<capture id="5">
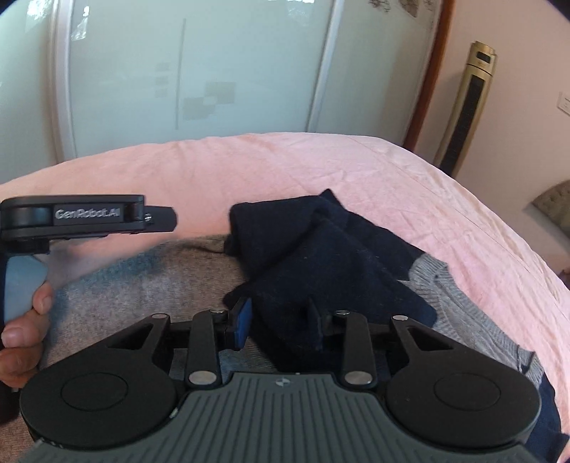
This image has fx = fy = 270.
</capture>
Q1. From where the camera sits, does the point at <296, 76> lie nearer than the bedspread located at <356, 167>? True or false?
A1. False

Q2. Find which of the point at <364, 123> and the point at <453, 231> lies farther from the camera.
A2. The point at <364, 123>

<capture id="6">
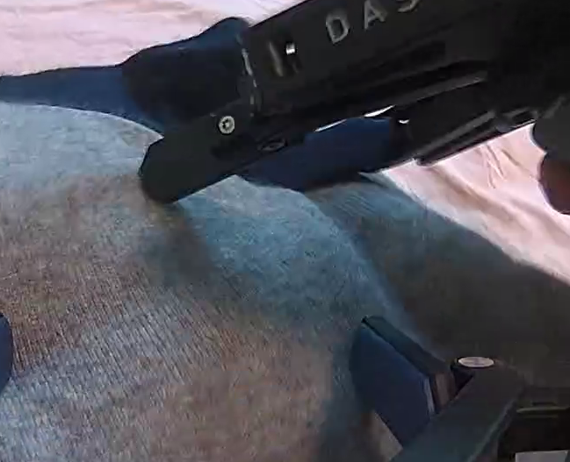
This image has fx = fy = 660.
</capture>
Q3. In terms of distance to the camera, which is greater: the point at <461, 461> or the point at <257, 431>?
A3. The point at <257, 431>

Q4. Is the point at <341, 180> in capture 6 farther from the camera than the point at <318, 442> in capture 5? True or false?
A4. True

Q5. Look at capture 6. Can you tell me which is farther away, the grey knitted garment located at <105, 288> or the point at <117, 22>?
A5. The point at <117, 22>

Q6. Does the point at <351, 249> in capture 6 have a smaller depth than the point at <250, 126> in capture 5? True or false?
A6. True

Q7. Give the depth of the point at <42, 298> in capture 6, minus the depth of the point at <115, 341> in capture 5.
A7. 7.7 cm

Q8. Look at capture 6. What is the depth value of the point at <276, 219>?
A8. Around 18.3 cm

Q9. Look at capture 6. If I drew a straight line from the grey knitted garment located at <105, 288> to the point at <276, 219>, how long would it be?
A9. Around 5.3 cm

